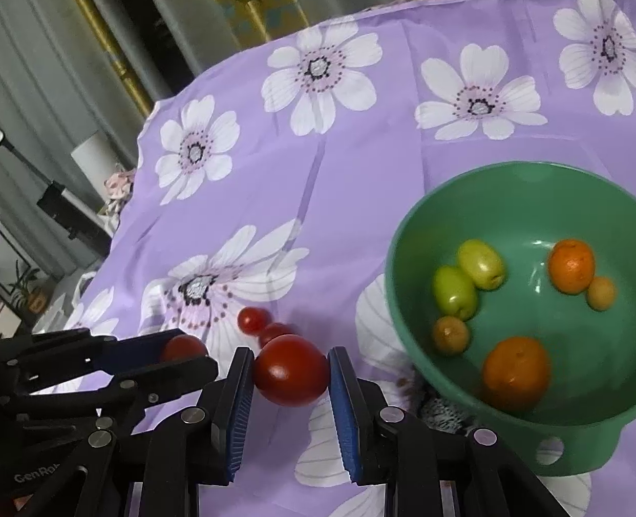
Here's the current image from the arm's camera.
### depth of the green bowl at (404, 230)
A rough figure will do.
Its depth is about 0.20 meters.

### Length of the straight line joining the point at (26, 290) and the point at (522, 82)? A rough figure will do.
About 2.77 meters.

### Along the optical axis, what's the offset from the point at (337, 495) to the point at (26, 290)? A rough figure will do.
The point at (26, 290) is 1.40 meters farther back.

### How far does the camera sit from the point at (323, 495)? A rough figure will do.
That's 0.16 meters.

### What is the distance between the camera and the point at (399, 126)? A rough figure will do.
Approximately 0.49 meters.

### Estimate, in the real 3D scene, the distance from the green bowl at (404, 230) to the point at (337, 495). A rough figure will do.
Somewhere around 0.17 meters.

